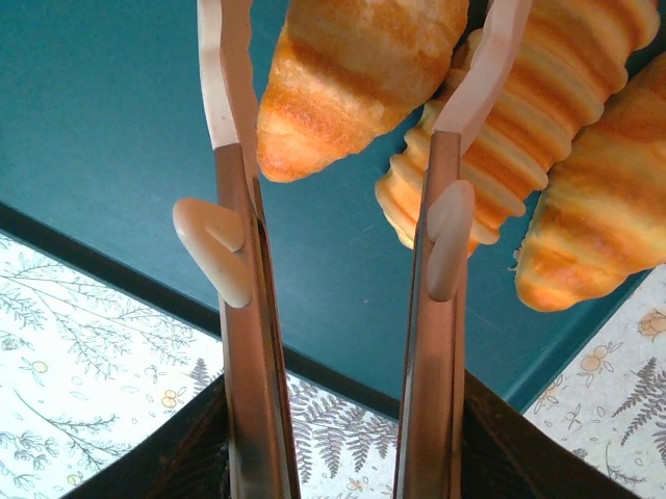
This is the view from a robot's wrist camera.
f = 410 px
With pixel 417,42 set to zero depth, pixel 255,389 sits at -2.8 inches.
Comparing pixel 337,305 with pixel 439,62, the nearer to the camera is pixel 439,62.
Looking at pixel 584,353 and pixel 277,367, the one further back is pixel 584,353.
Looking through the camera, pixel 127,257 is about 8.5 inches away.
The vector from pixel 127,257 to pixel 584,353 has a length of 11.0 inches.
